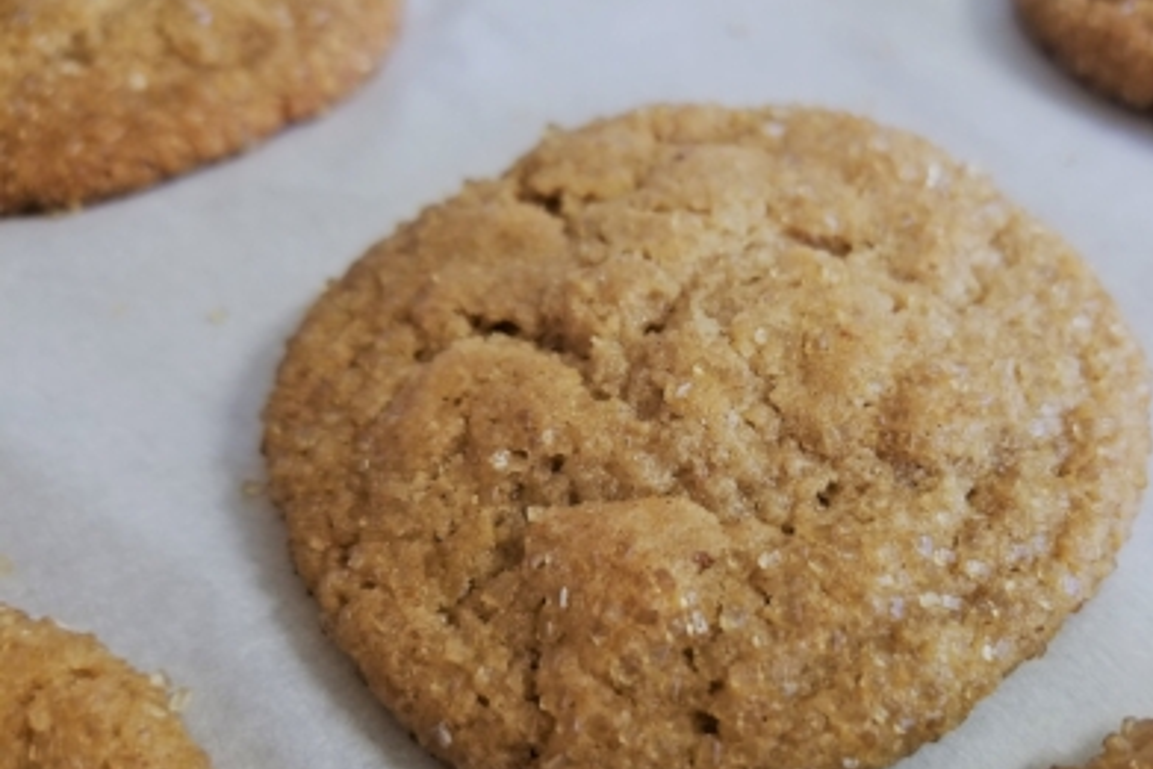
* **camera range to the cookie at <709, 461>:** 0.179 m
